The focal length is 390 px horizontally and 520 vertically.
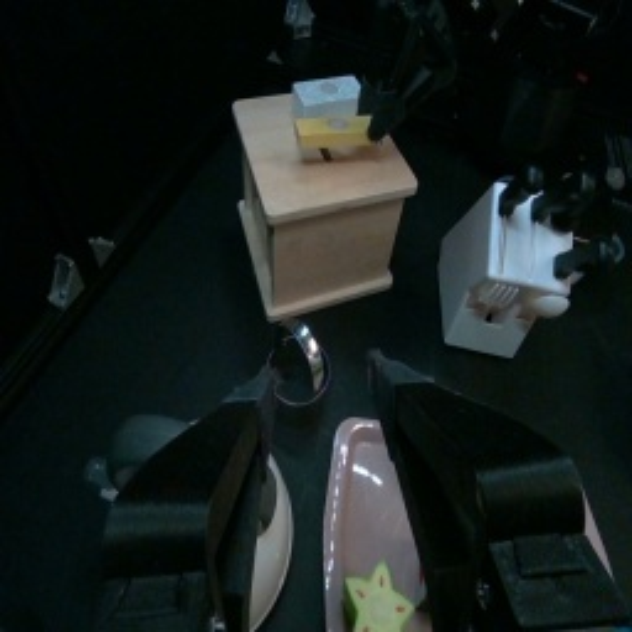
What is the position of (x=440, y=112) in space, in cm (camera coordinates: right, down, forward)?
(21.2, -26.7, 66.3)

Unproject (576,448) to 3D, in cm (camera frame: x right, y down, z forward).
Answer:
(25.7, 9.6, 38.0)

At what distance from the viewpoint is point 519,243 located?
13.58 inches

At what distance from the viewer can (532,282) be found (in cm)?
33.4

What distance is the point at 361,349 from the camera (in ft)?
1.40

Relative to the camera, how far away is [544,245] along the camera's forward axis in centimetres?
34.5

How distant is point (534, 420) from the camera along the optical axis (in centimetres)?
39.3

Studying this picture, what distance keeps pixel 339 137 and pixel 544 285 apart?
0.21 m

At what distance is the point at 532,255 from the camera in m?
0.34

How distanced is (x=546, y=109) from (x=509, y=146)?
0.06m

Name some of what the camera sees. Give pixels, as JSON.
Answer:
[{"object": "wooden box", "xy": [329, 203]}, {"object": "pink tray", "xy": [374, 532]}]

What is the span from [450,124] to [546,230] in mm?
353

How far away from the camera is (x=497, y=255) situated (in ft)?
1.12

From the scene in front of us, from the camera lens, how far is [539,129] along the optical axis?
558 mm
